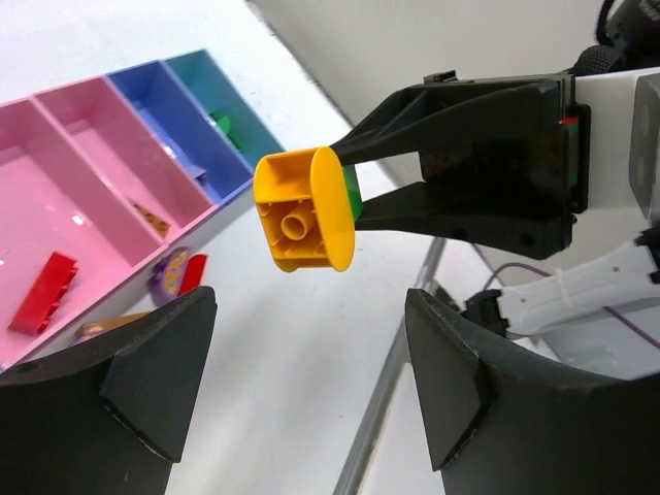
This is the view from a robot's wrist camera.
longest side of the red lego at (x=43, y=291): 6.8 cm
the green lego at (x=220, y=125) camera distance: 49.3 cm
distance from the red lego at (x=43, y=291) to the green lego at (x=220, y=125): 27.2 cm
